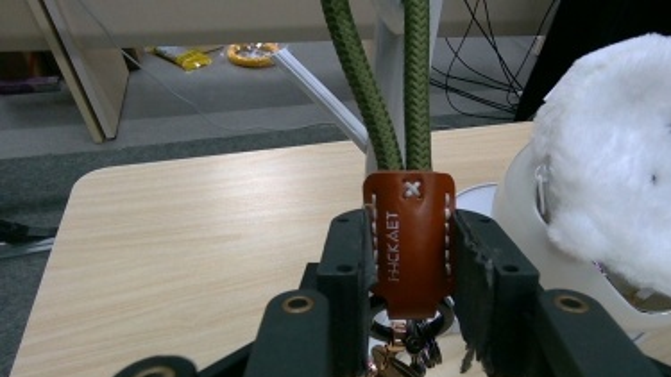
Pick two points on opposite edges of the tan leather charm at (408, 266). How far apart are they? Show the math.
Real span: about 3.5 cm
Opposite edges: (408, 172), (408, 317)
Span in pixels = 317 - 172 = 145 px
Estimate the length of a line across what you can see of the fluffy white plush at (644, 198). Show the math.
Real span: about 12.5 cm
Opposite edges: (644, 36), (644, 286)
Span in pixels = 286 - 36 = 250 px
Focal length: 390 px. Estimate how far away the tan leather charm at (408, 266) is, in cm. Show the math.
Depth = focal length * real span / span in pixels = 390 * 3.5 / 145 = 9.4 cm
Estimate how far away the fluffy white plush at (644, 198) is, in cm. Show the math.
Depth = focal length * real span / span in pixels = 390 * 12.5 / 250 = 19.5 cm
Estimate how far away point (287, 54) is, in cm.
15.6
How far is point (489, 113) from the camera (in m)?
1.685
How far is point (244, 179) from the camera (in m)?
0.346
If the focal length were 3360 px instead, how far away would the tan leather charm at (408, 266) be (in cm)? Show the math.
Depth = focal length * real span / span in pixels = 3360 * 3.5 / 145 = 81.1 cm
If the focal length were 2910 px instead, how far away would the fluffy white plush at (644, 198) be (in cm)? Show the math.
Depth = focal length * real span / span in pixels = 2910 * 12.5 / 250 = 145.5 cm
